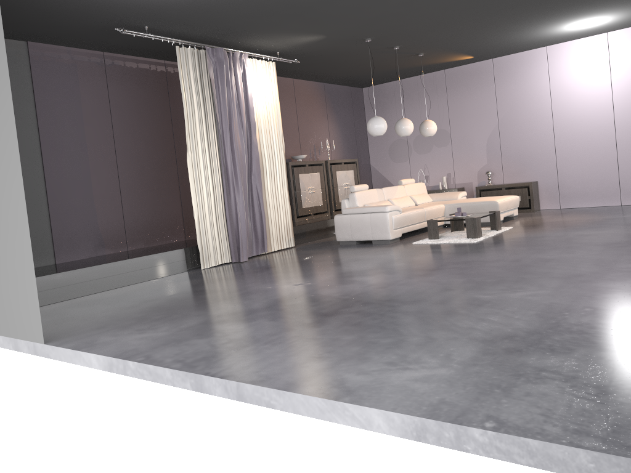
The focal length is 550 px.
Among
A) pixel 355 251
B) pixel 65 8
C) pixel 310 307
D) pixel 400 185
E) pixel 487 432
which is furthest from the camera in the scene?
pixel 400 185

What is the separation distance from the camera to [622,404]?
6.60 feet

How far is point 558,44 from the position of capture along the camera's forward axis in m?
9.87

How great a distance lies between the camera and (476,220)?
7064 mm

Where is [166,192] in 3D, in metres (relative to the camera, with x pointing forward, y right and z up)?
(8.00, -2.19, 0.25)

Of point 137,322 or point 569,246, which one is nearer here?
point 137,322

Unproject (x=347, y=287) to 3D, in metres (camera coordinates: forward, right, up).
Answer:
(4.80, 0.28, -0.68)

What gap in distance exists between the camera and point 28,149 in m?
6.50

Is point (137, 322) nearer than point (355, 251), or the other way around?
point (137, 322)

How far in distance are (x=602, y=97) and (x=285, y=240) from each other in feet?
20.1

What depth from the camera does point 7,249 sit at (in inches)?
161

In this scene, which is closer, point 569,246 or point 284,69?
point 569,246

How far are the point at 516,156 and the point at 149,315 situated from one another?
26.9 feet

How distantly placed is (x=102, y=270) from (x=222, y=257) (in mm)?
1648

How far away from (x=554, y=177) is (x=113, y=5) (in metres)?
8.07

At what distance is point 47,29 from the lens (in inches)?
244

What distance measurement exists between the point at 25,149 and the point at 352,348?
17.1 feet

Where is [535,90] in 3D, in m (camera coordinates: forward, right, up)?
(10.19, 4.10, 2.23)

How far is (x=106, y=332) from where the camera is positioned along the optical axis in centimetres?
404

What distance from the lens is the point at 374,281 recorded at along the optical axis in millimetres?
4956

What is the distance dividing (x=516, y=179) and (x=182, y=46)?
682 cm

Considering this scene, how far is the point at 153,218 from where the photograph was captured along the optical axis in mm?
7802

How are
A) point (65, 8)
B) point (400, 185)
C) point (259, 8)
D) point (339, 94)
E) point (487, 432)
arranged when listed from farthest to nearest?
point (339, 94)
point (400, 185)
point (259, 8)
point (65, 8)
point (487, 432)
